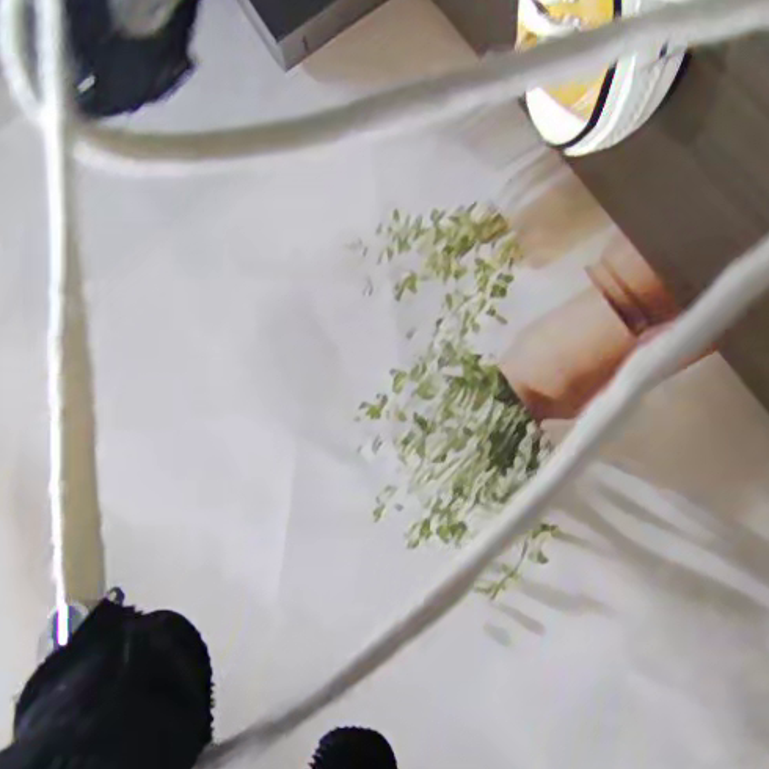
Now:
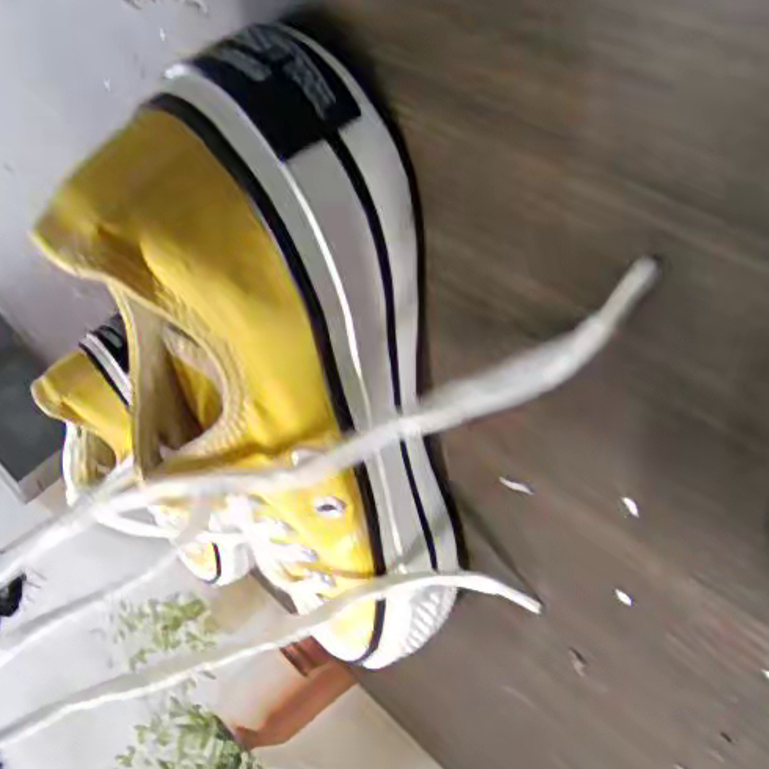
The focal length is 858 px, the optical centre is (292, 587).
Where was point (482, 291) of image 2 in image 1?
out of view
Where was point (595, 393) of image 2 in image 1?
out of view
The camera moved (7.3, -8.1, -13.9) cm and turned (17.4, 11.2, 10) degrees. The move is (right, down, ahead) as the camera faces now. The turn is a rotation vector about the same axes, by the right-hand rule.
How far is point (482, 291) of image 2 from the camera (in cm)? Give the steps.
Same point in image 1: out of view, so can't triangulate
Estimated depth ≈ 18.0 cm
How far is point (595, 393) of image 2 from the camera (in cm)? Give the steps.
Same point in image 1: out of view, so can't triangulate
Estimated depth ≈ 17.2 cm
